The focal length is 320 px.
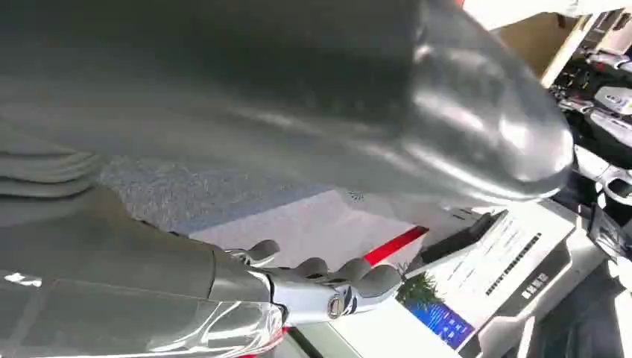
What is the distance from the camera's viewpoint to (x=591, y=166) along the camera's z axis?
1.556 metres

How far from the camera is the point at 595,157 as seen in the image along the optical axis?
154.6cm
